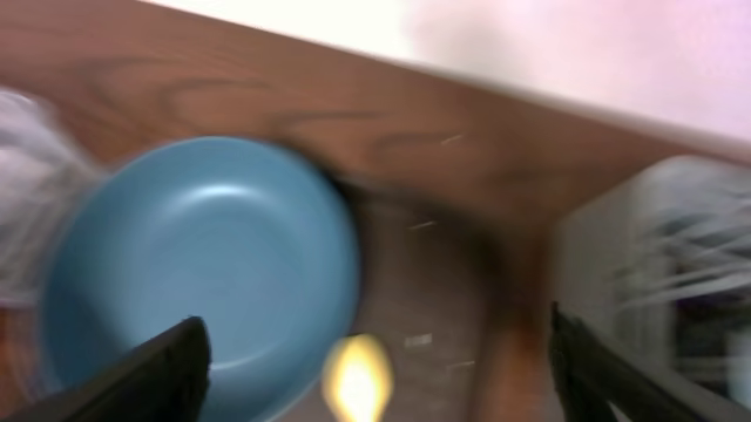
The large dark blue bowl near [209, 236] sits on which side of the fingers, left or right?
Left.

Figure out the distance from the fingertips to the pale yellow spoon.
189 mm.

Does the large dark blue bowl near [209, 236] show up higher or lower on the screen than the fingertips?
Higher.

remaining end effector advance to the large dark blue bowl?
191 mm.

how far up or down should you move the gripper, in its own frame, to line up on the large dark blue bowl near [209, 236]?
Down: 73 mm.

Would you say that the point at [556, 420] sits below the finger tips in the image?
Yes.

